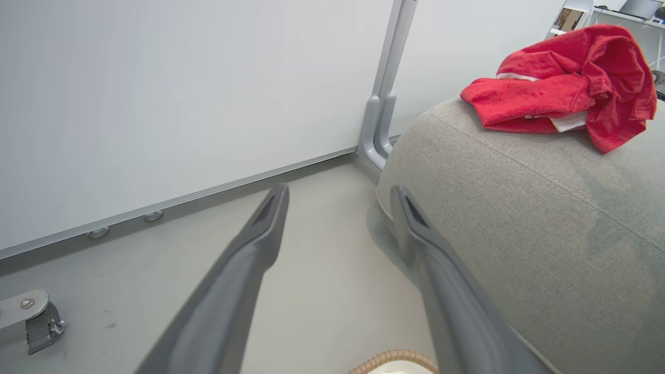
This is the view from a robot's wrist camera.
<question>Estimate how far from the lens the surface at (501, 184) is. Give it in centimetres. Answer in JSON.</question>
<answer>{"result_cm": 34.9}</answer>
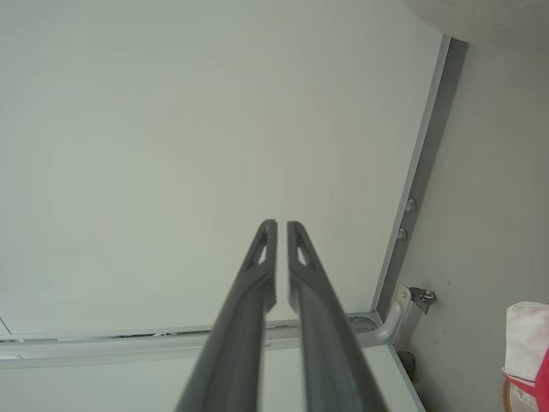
<question>Estimate how far from the lens the surface at (267, 86) is. Give it in centimetres. Answer in JSON.</question>
<answer>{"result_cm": 58.7}</answer>
